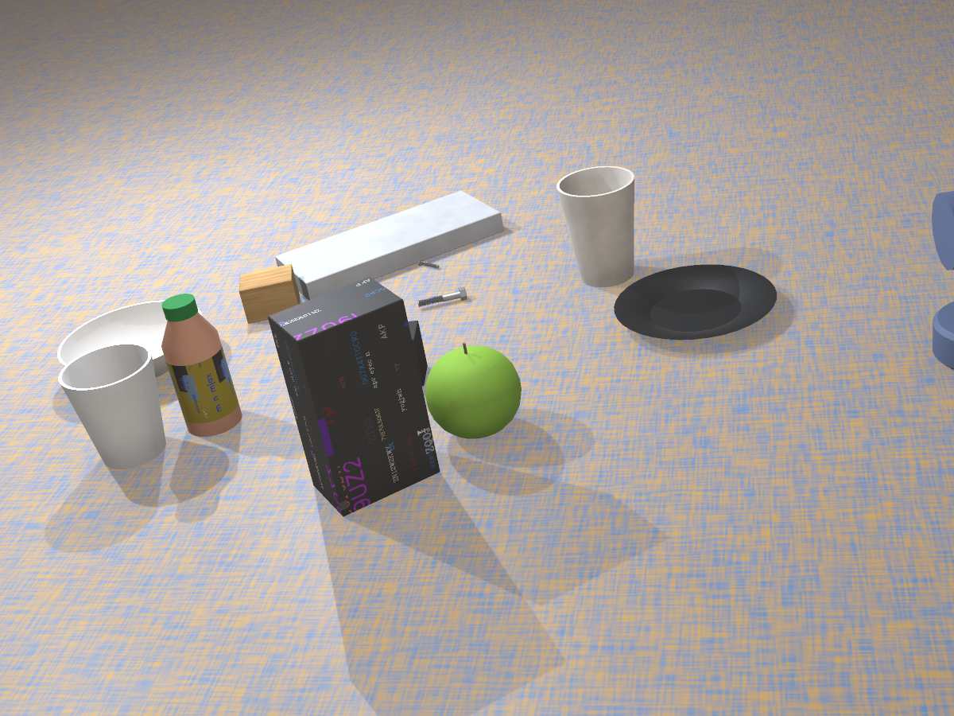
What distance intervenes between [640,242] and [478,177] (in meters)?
0.329

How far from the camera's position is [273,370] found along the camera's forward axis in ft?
4.334

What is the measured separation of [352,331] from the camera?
3.335 feet

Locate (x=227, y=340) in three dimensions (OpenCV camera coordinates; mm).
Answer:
(-266, -19, 1399)

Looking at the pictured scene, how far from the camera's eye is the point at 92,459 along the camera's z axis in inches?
48.22

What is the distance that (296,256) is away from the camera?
1.504 m

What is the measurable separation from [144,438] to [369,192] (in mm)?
619

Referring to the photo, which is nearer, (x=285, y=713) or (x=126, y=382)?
(x=285, y=713)

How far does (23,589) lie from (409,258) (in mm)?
596

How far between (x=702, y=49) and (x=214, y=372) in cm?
111.4

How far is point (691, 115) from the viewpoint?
1767 mm

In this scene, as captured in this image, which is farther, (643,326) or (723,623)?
(643,326)

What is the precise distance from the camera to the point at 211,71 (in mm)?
2387

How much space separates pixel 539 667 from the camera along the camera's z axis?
2.893 feet

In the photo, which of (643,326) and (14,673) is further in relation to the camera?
(643,326)

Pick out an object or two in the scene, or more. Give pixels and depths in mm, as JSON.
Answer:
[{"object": "box", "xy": [356, 394], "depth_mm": 1039}, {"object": "block", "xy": [268, 292], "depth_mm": 1411}]

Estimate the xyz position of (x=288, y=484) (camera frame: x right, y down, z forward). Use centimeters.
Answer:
(-16.3, 10.9, 113.1)

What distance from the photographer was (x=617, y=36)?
215.0 centimetres
